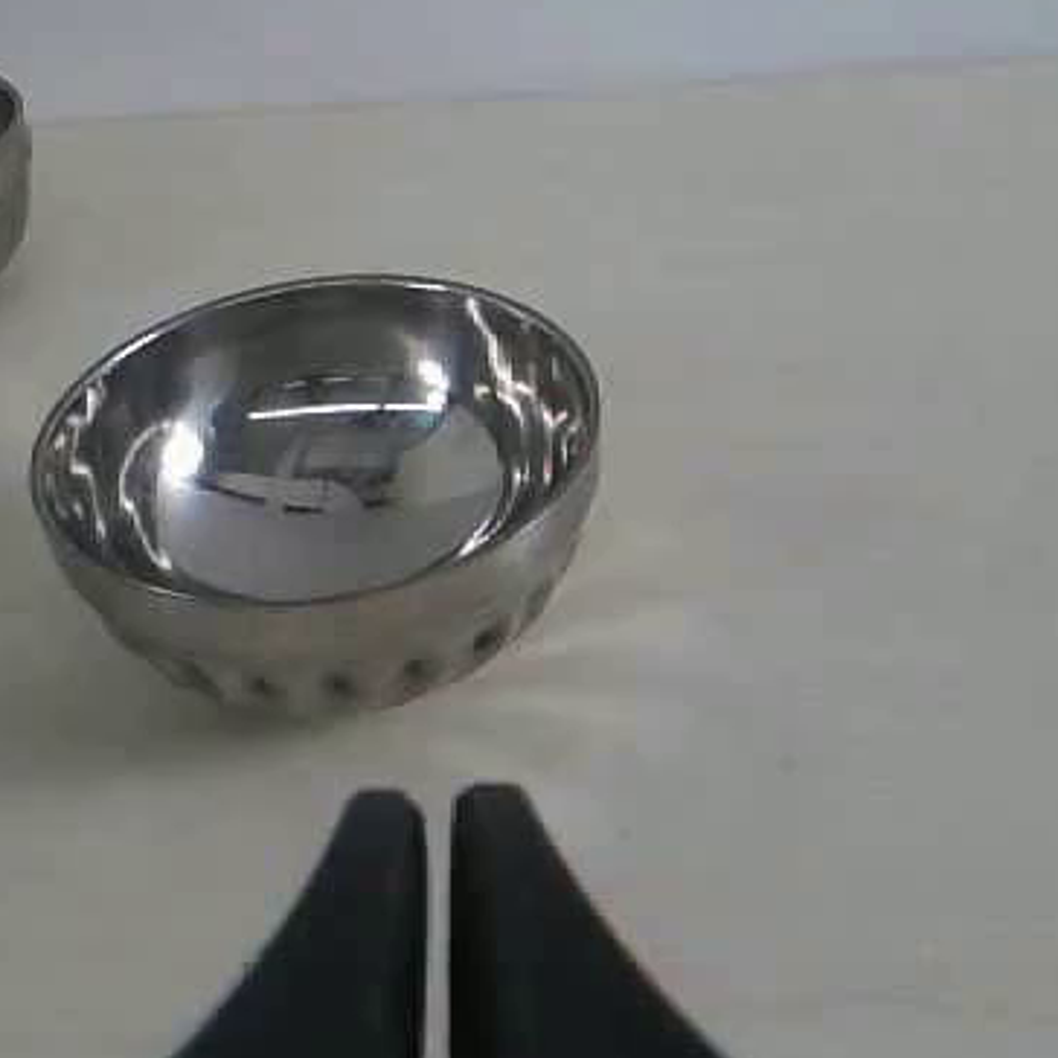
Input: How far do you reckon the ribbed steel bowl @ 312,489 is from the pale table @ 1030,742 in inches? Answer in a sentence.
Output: From the ribbed steel bowl @ 312,489 to the pale table @ 1030,742 it is 7.2 inches.
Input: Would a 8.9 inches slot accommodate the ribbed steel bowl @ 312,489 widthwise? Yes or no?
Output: Yes.
